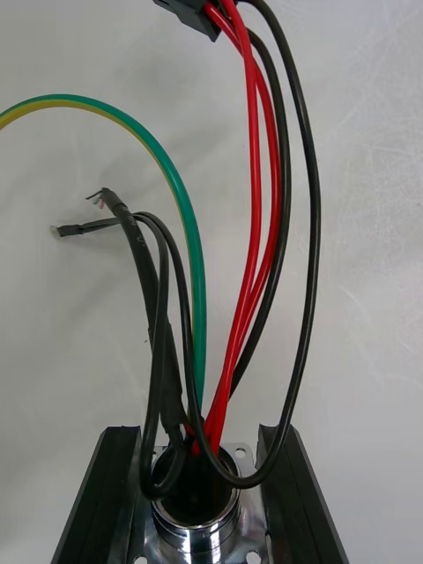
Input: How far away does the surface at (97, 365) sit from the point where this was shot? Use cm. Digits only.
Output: 19.4
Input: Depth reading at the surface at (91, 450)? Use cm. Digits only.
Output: 20.5
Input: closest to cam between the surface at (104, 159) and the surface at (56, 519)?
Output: surface at (104, 159)
